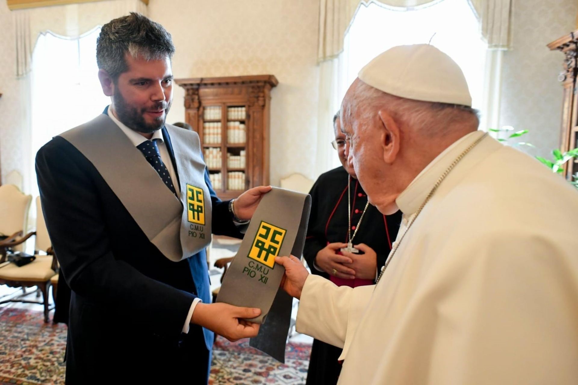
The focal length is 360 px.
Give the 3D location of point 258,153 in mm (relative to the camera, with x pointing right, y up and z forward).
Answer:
(-408, 525, 4789)

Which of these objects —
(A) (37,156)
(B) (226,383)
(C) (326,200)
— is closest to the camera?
(A) (37,156)

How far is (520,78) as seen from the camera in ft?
14.3

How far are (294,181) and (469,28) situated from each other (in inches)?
114

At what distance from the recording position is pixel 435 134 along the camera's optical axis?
2.64ft

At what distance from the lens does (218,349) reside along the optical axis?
310cm

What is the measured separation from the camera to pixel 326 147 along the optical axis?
15.8ft

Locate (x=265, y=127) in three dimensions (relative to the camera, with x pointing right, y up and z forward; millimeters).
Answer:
(-313, 876, 4812)

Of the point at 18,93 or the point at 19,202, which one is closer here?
the point at 19,202

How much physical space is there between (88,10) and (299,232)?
6.09 meters

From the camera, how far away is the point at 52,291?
12.4 ft

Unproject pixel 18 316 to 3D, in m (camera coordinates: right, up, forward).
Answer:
(-2.77, -1.27, 3.67)

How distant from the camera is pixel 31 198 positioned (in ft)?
14.5

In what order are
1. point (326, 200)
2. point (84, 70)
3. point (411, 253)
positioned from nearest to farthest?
point (411, 253) < point (326, 200) < point (84, 70)

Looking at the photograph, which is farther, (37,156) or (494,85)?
(494,85)

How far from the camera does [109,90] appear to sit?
1159 millimetres

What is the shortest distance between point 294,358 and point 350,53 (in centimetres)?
377

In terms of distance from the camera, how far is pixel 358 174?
95cm

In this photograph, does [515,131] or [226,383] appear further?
[515,131]

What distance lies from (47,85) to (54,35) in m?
0.81

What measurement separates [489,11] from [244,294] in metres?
4.68

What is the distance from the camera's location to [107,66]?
1117mm

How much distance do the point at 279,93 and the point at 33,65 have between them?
4.21 meters
